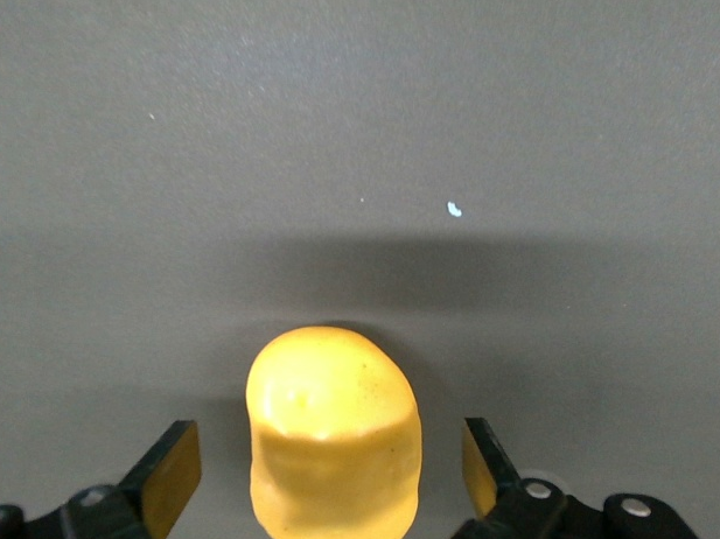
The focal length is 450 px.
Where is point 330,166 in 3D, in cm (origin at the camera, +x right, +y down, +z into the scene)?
(-1.1, -3.8, 16.9)

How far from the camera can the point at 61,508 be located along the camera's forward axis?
10.2 centimetres

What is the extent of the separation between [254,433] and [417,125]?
124 mm

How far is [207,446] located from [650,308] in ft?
0.64

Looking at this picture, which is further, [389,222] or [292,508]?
[389,222]

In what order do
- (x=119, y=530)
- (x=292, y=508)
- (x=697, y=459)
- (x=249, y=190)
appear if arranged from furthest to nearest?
(x=697, y=459)
(x=249, y=190)
(x=292, y=508)
(x=119, y=530)

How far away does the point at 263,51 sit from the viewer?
161 millimetres

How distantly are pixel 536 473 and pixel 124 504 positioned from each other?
16.8 cm

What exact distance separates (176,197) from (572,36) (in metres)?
0.15

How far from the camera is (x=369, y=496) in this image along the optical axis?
148 mm

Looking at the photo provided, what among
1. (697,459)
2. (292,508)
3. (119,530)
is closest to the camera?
(119,530)

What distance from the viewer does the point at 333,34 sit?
16.0cm

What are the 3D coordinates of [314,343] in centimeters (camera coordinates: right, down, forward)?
(-1.6, 2.6, 15.6)

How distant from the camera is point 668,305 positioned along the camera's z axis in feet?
0.60

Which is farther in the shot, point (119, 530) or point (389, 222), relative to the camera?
point (389, 222)

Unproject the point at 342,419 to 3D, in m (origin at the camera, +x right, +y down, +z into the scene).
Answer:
(-0.006, 0.048, 0.143)

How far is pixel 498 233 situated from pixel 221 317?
0.12m

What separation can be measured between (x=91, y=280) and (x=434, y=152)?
142mm

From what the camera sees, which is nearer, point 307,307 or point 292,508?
point 292,508

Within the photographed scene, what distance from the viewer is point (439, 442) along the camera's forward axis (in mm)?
194

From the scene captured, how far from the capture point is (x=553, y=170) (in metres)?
0.17

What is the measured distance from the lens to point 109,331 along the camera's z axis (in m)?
0.18

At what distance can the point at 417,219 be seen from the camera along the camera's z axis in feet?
0.57
